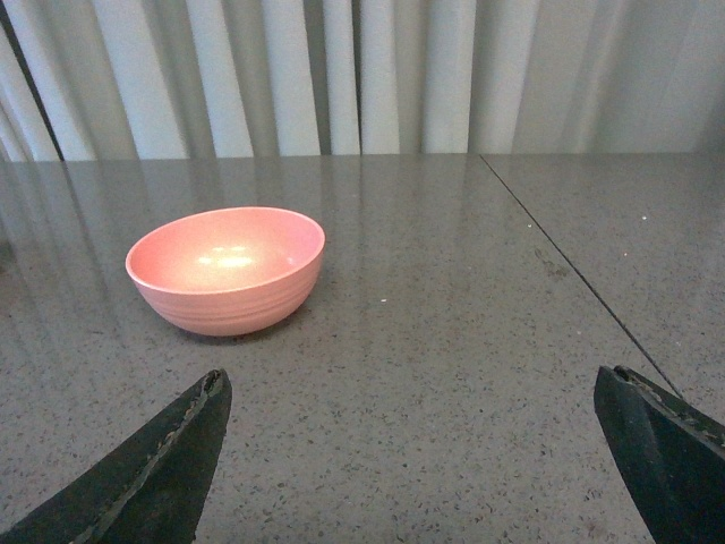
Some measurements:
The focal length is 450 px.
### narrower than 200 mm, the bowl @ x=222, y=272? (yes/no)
yes

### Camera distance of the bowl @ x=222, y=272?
14.8 in

